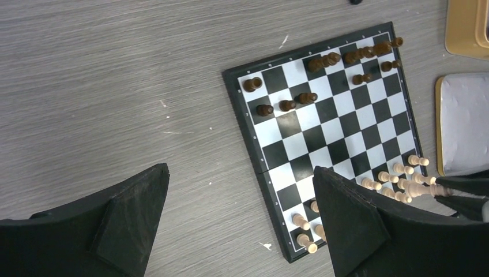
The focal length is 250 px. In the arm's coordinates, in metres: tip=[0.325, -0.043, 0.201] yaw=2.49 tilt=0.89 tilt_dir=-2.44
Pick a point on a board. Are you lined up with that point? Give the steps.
Board: at (349, 133)
Spot straight below the gripper: (204, 152)
Error right in the image ≈ 0.211 m
Error up in the image ≈ 0.027 m
Image right, in the arm's axes = (cos(yaw), sin(yaw)) = (cos(2.49), sin(2.49)) = (-0.795, 0.606)
Image up, in the arm's axes = (-sin(yaw), cos(yaw)) = (-0.606, -0.795)
Move = error right × image right + error up × image up = 0.211 × (-0.795, 0.606) + 0.027 × (-0.606, -0.795) = (-0.184, 0.106) m
Target = tip + move = (0.325, -0.043) + (-0.184, 0.106) = (0.141, 0.063) m
Length of the move = √((-0.184)² + 0.106²) = 0.212 m
Lined up (within 0.02 m)? 0.212 ≥ 0.02, so no
